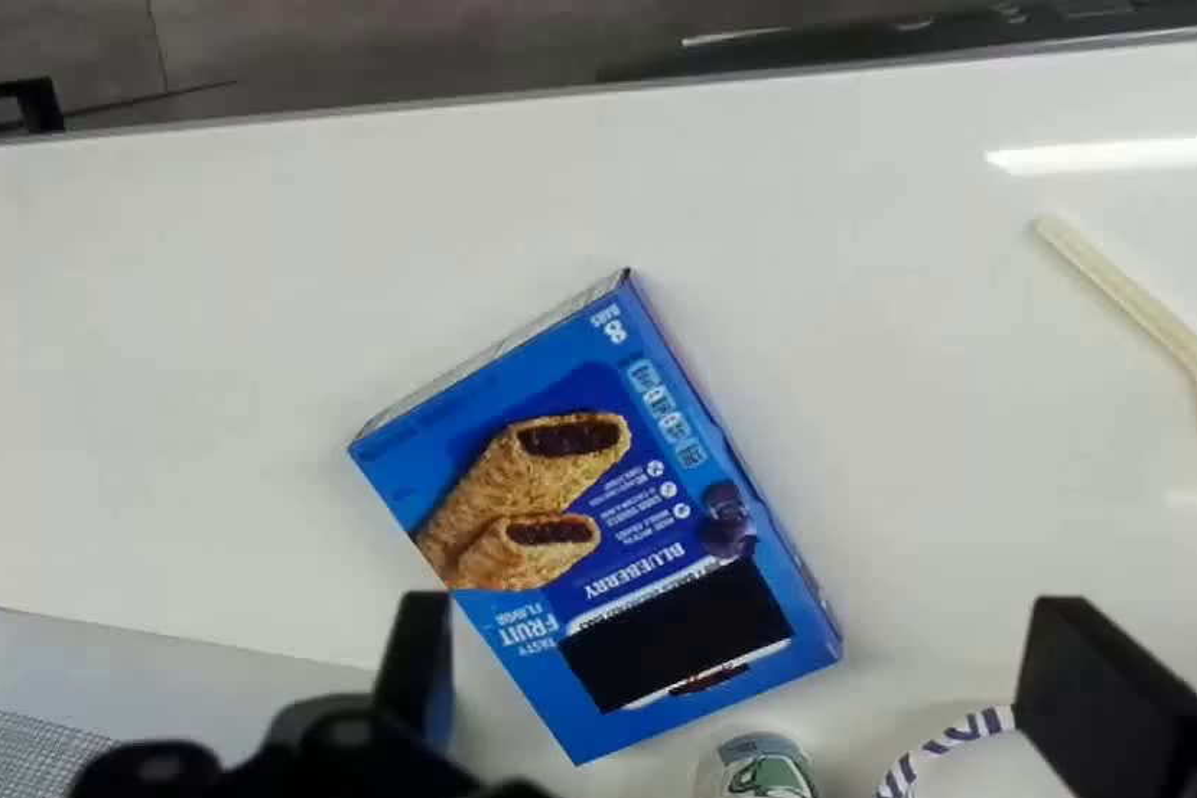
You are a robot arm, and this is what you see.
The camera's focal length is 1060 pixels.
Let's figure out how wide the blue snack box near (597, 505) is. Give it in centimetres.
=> It's about 14.8 centimetres across.
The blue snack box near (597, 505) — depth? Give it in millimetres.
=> Maybe 464 millimetres.
